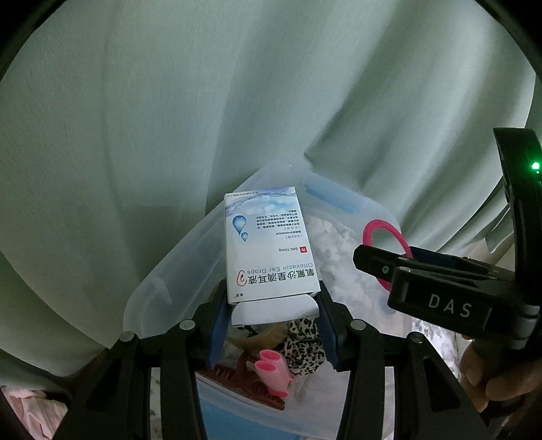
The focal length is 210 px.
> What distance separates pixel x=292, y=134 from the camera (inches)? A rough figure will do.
The camera is 13 inches from pixel x=292, y=134.
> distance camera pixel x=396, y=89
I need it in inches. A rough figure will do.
It's 9 inches away.
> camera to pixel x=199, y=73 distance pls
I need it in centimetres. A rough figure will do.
I'd estimate 18 centimetres.
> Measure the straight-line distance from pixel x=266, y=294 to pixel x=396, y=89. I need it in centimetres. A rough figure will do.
Just about 36 centimetres.
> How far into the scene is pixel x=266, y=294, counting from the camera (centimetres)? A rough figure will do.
Estimated at 10 centimetres.
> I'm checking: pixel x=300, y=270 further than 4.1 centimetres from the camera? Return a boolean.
True
